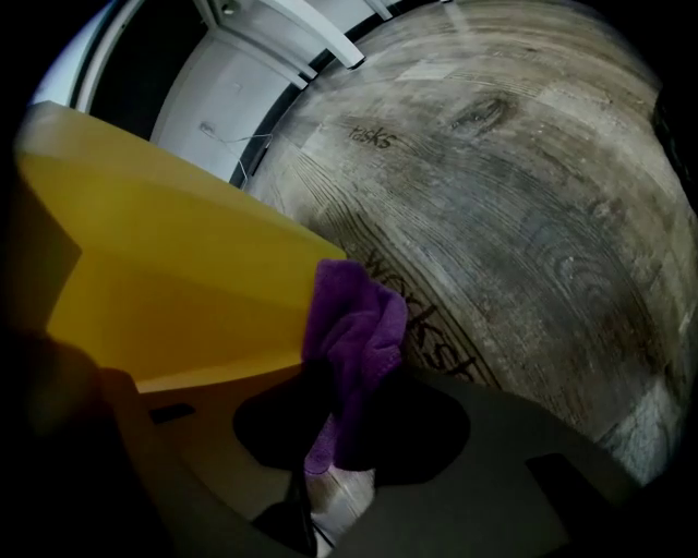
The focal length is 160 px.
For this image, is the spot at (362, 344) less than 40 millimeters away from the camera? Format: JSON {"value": false}
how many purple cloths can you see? just one
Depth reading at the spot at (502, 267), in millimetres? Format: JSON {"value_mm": 78}
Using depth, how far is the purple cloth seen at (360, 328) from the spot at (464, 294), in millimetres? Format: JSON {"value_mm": 69}
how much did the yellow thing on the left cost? can't tell from the photo
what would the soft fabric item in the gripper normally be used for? it's normally used for wiping or drying things.
